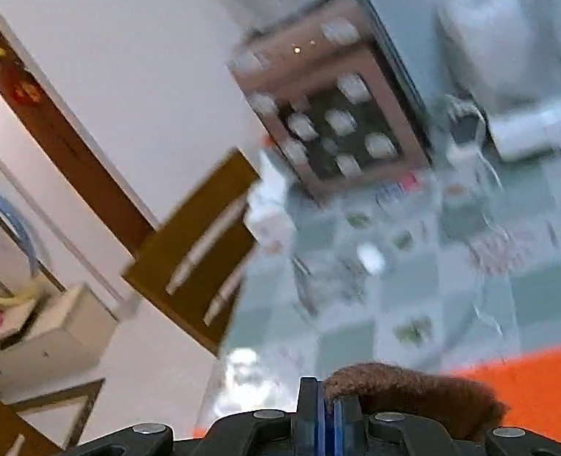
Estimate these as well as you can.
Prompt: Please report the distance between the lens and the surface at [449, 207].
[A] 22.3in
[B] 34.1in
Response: B

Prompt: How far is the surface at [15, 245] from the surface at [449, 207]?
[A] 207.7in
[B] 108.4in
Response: B

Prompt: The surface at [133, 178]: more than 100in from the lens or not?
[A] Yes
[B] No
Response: B

